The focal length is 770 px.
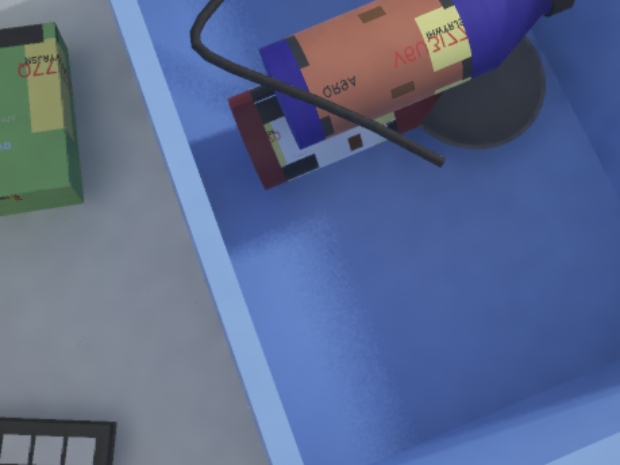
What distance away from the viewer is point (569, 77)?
547 millimetres

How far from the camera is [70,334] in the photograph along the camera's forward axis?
499 mm

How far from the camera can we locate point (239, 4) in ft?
1.830

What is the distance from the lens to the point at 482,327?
0.518 meters

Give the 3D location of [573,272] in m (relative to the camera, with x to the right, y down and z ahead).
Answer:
(0.178, 0.026, 0.531)

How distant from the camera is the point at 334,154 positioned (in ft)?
1.567

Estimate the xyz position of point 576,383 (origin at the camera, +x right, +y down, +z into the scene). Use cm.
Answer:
(16.3, 9.2, 48.7)

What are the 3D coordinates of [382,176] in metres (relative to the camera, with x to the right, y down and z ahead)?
(0.051, -0.039, 0.536)

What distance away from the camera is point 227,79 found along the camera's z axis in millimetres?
544

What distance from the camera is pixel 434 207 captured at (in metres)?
0.534

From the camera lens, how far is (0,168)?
1.564ft

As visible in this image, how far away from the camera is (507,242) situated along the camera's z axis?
532 millimetres
